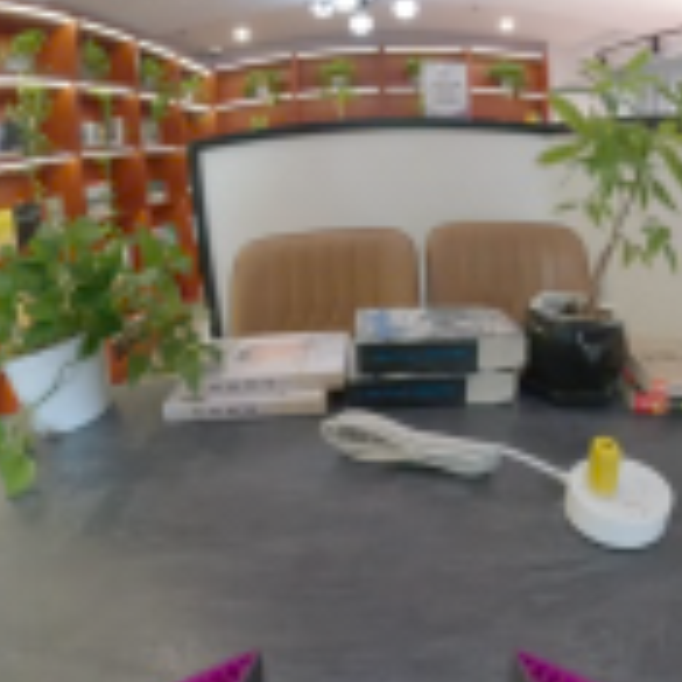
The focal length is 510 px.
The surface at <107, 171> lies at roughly 2892 mm from the camera.
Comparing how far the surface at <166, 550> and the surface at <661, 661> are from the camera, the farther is the surface at <166, 550>.
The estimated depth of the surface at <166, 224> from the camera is 3953 mm.
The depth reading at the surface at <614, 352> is 556 mm.
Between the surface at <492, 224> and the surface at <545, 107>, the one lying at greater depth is the surface at <545, 107>.
